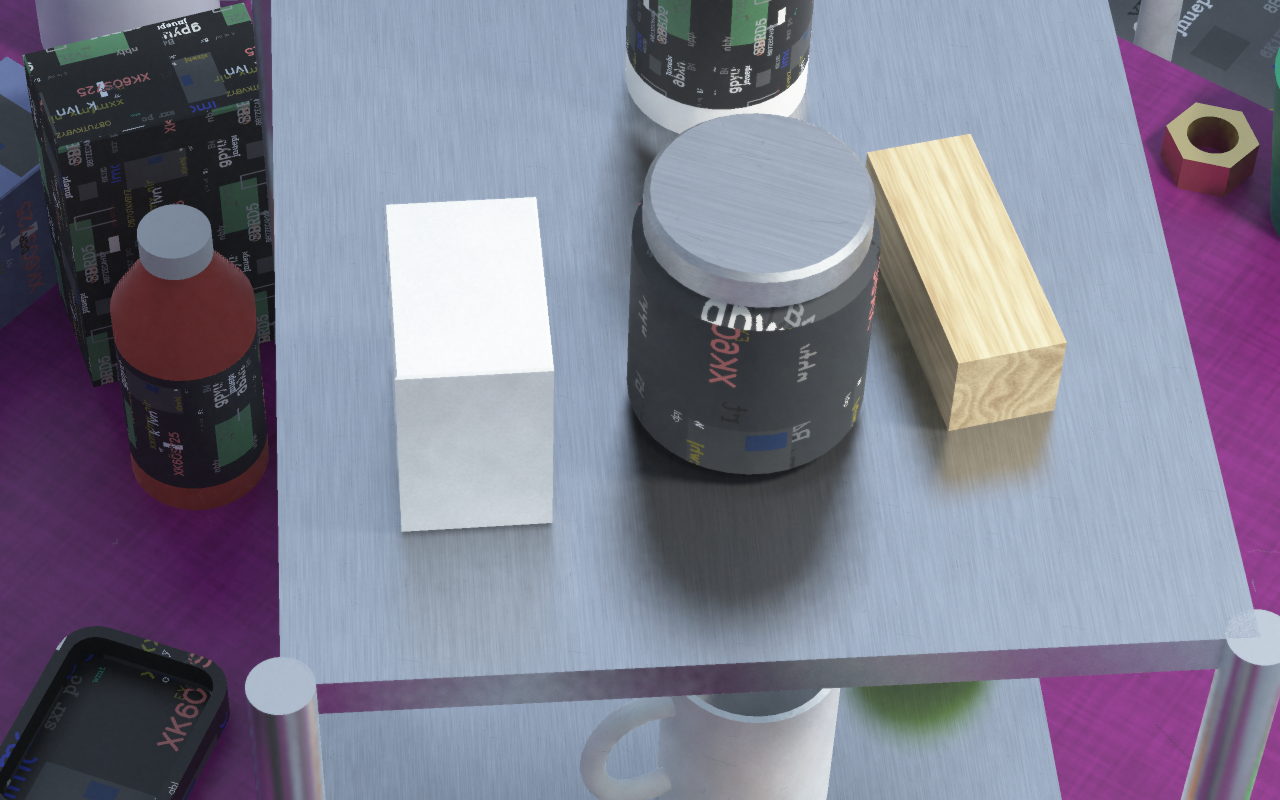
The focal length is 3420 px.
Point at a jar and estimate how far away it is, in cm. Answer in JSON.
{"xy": [752, 293], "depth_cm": 100.9}
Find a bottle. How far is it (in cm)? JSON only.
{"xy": [189, 365], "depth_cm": 140.5}
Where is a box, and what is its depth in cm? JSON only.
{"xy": [148, 154], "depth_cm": 142.4}
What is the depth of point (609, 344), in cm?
111.0
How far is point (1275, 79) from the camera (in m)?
1.537
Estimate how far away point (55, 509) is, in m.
1.477
